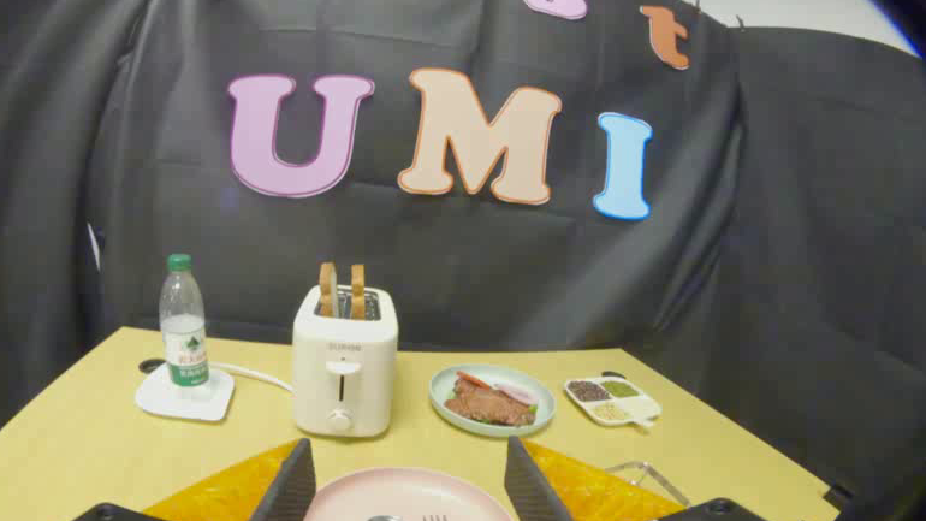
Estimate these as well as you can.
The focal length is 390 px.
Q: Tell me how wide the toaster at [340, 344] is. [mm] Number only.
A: 115
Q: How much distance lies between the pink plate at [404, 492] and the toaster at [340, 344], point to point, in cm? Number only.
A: 19.4
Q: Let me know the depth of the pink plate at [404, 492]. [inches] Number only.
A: 14.1
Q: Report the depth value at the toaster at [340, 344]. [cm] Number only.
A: 41.3
